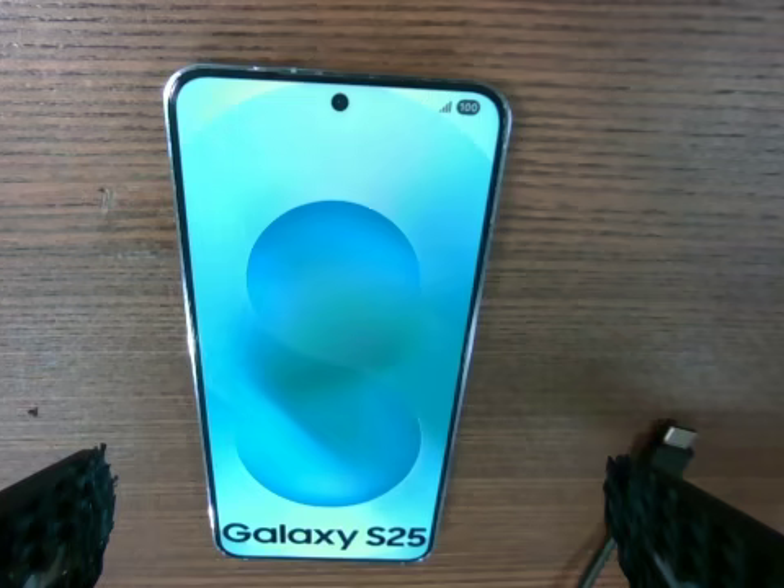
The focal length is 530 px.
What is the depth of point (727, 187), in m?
0.128
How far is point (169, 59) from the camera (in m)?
0.110
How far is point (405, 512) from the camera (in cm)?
16.0
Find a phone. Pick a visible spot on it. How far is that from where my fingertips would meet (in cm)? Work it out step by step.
Where the fingertips would meet: at (365, 483), depth ~ 9.5 cm
Phone: at (338, 165), depth ~ 11.3 cm
Ahead = object depth - fingertip depth = 11.3 - 9.5 = 1.8 cm
Right of the fingertips ~ -0.6 cm
Down from the fingertips ~ -6.1 cm
Distance = sqrt(ahead**2 + right**2 + down**2) = sqrt(1.8**2 + (-0.6)**2 + (-6.1)**2) = 6.4 cm
